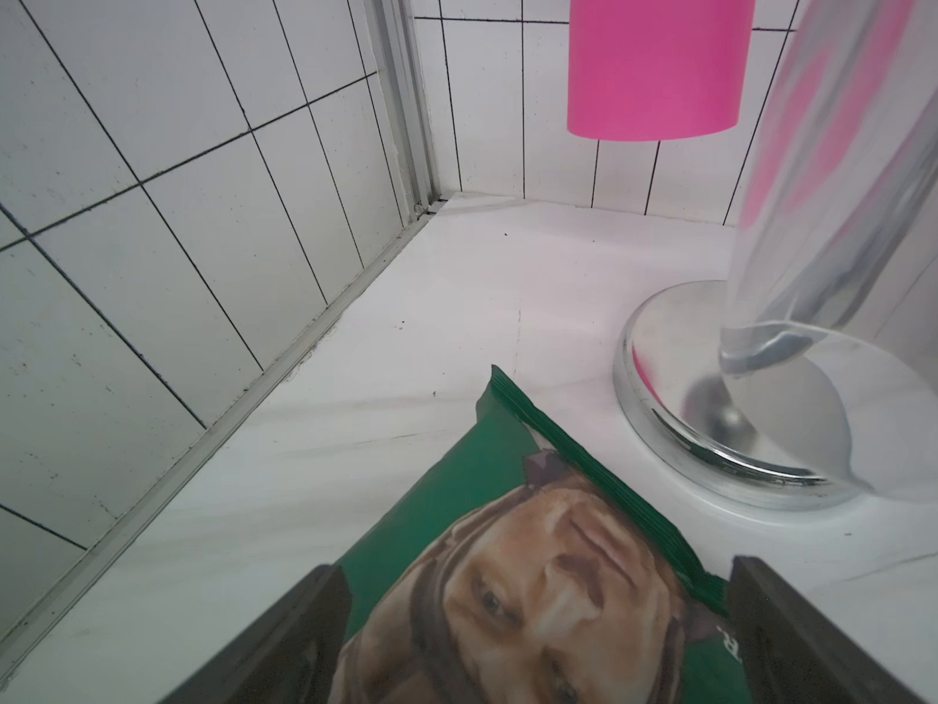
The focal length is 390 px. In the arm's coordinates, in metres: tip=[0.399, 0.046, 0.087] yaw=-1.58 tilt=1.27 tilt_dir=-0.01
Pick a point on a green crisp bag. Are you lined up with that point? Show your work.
Green crisp bag: pixel (531, 590)
Spot straight below the gripper: (518, 605)
Error right in the image ~ 0.004 m
Error up in the image ~ 0.004 m
Image right, in the arm's axes = (cos(yaw), sin(yaw)) = (cos(-1.58), sin(-1.58)) = (-0.009, -1.000)
Image up, in the arm's axes = (-sin(yaw), cos(yaw)) = (1.000, -0.009)
Move = error right * image right + error up * image up = 0.004 * (-0.009, -1.000) + 0.004 * (1.000, -0.009) = (0.004, -0.004) m
Goal = tip + move = (0.399, 0.046) + (0.004, -0.004) = (0.403, 0.042) m
Distance to move = sqrt(0.004**2 + (-0.004)**2) = 0.006 m
Lined up (within 0.02 m)? 0.006 < 0.02, so yes
